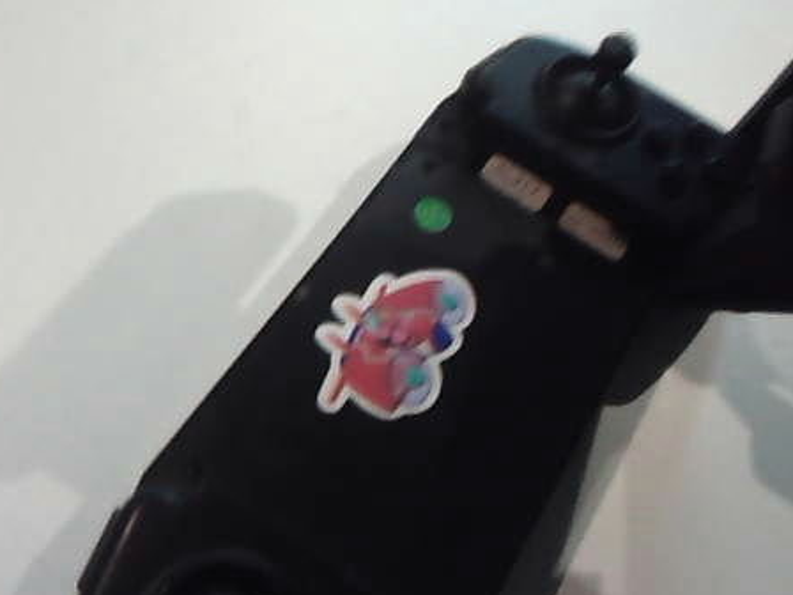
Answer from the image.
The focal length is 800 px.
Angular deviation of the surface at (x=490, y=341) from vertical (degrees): 85°
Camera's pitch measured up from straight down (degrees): 29°
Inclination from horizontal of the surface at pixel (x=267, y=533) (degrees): 34°
